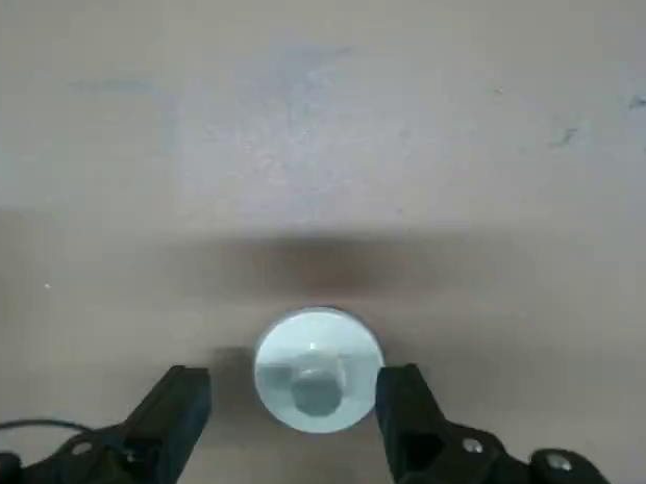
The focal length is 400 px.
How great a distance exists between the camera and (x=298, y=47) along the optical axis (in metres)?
0.178

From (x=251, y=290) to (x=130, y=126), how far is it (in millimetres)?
93

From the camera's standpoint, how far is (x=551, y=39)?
176 mm

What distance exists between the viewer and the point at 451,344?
0.619ft

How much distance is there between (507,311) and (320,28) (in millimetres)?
154

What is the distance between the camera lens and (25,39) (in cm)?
18.0

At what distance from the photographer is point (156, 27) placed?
178mm

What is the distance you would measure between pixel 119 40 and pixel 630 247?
25.0cm

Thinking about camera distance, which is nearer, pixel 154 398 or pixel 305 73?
pixel 154 398

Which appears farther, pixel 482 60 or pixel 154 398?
pixel 482 60

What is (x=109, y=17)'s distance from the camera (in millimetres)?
178

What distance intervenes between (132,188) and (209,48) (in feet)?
0.237

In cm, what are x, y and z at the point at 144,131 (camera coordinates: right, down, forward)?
(-8.1, -5.0, 18.2)

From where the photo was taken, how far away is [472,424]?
19.2 centimetres

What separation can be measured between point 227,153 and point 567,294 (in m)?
0.169

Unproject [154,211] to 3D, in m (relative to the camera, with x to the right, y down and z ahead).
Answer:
(-0.078, -0.014, 0.186)

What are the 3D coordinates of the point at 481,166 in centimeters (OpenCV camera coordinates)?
(7.1, -3.4, 18.1)

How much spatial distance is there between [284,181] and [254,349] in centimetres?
8.0

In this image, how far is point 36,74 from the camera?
181 mm

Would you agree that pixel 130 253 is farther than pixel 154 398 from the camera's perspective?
Yes

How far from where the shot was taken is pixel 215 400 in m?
0.193
